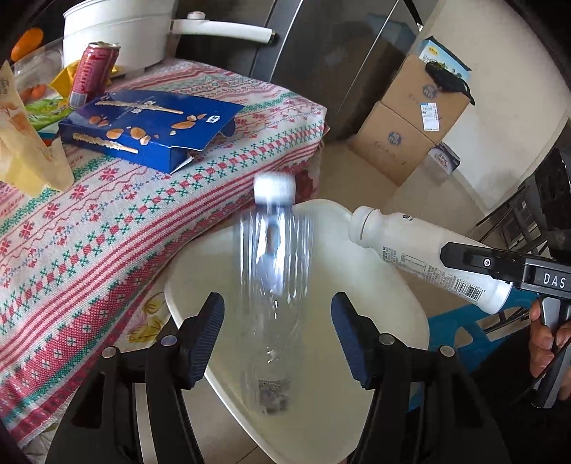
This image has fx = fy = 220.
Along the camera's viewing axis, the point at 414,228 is 151 mm out.
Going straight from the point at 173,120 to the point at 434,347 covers 664 mm.
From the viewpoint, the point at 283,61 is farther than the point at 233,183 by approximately 206 mm.
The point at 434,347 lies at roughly 410 mm from the camera.
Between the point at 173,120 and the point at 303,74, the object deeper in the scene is the point at 303,74.
